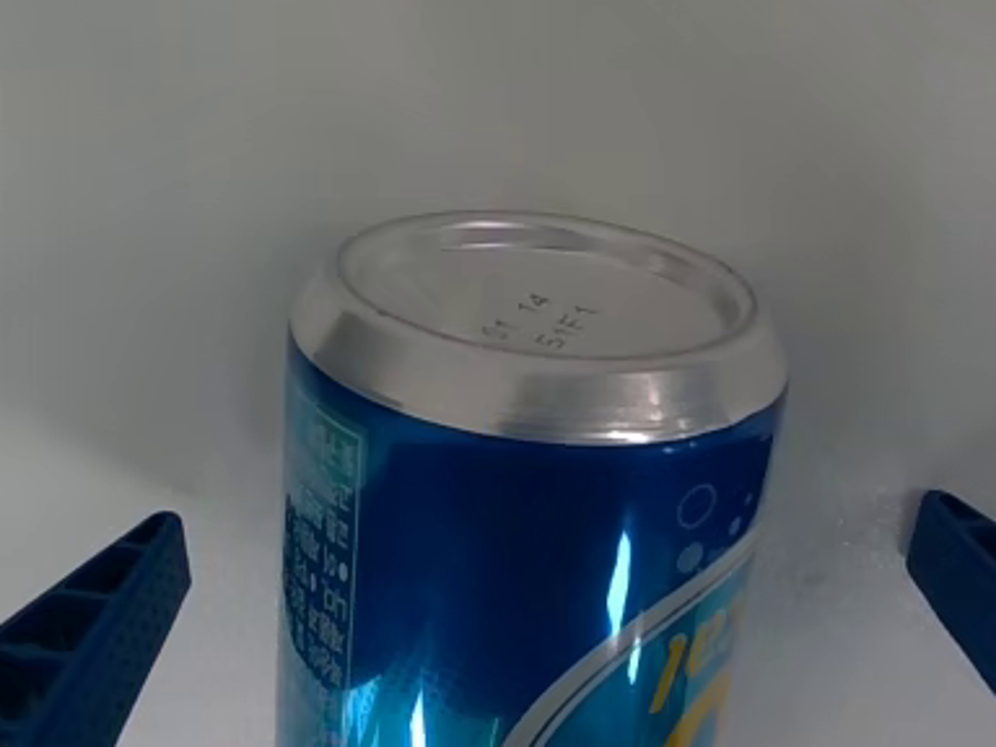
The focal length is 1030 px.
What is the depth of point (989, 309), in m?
0.127
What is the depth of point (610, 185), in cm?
13.0
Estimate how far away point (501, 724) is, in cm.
9.3
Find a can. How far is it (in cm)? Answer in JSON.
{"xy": [520, 527], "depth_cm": 8.7}
